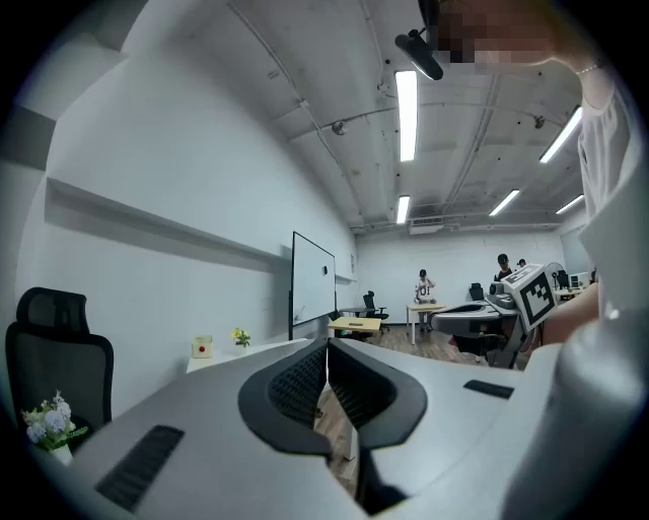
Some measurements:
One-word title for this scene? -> Office
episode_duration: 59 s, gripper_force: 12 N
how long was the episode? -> 59 s
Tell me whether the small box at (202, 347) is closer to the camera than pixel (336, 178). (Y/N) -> Y.
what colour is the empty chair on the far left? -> The chair on the far left is black.
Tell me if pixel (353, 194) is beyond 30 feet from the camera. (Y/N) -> N.
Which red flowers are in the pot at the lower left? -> They're not red, they're white and pale blue.
